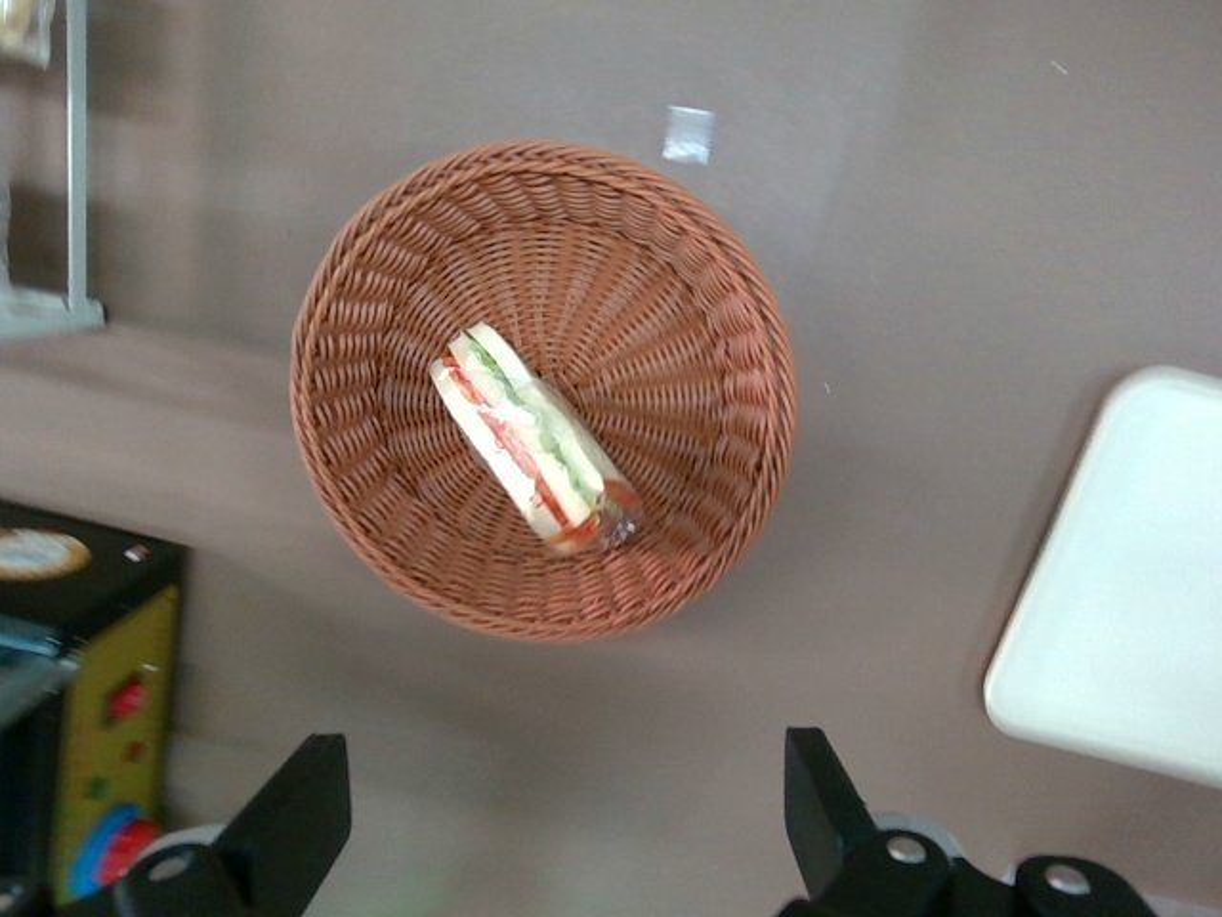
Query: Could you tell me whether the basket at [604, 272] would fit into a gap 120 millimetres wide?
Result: No.
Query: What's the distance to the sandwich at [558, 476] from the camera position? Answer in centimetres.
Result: About 38.0 centimetres.
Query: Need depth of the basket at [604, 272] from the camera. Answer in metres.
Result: About 0.450 metres.
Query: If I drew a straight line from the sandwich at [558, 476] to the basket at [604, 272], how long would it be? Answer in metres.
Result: About 0.144 metres.
